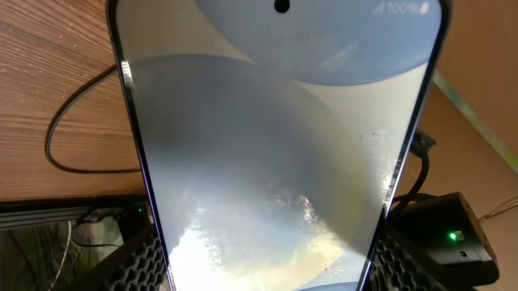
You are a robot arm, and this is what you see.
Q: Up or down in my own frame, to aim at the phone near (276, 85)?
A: up
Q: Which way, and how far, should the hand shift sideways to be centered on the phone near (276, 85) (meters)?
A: right 0.005 m
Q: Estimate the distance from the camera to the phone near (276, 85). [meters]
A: 0.063 m
